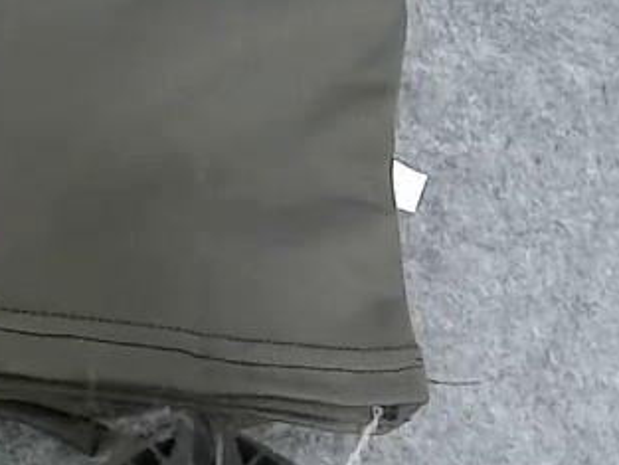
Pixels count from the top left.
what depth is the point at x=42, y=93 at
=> About 245 millimeters from the camera.
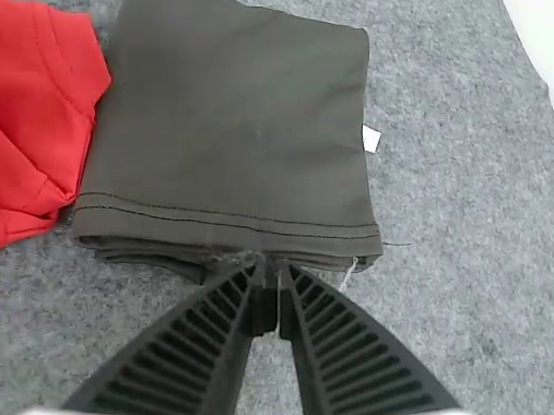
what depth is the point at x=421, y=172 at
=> About 345 millimeters from the camera.
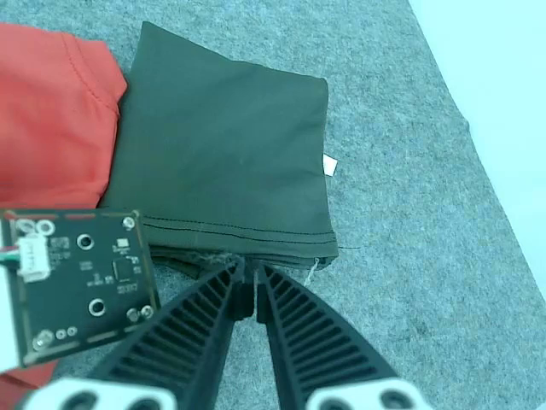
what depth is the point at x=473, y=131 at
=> About 464 millimeters from the camera.
